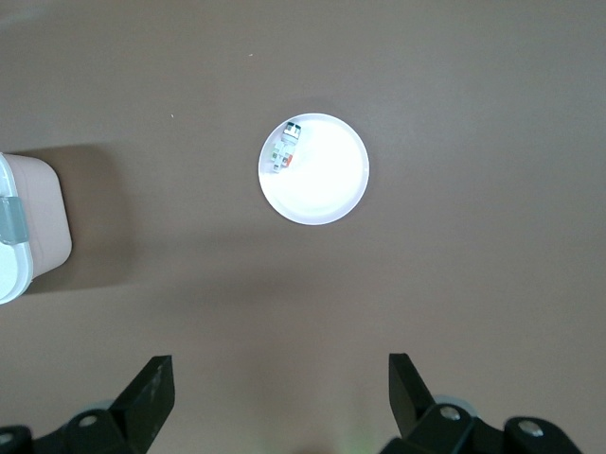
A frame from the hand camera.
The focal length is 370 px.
[request] Does the plate fit in 400 mm of space side to side?
[reply] Yep
[request] How far back from the lens is the plate?
[reply] 623 mm
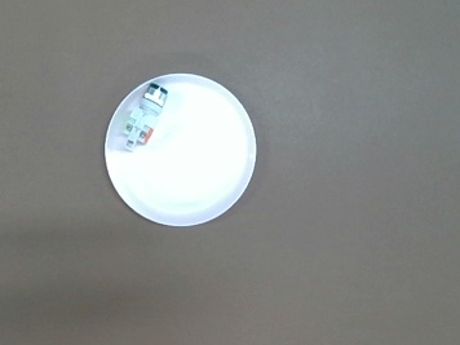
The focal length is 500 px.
[request] How far back from the lens is the plate?
[reply] 625 mm
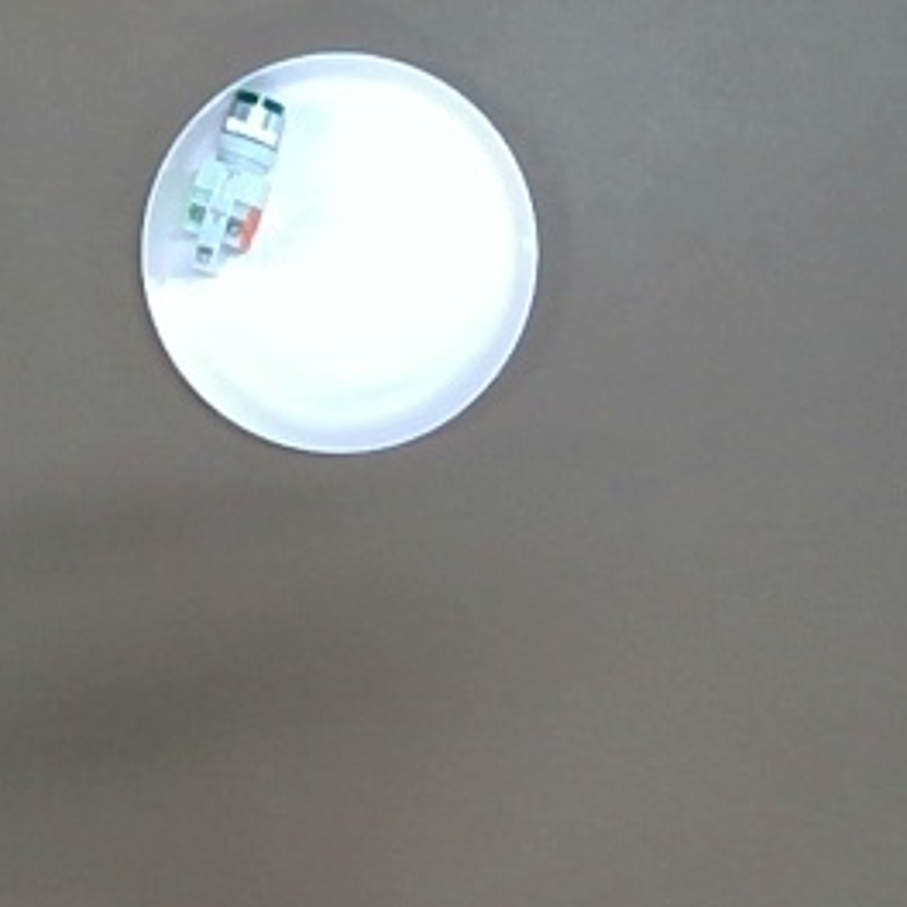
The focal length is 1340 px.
[request] How far back from the lens is the plate?
[reply] 632 mm
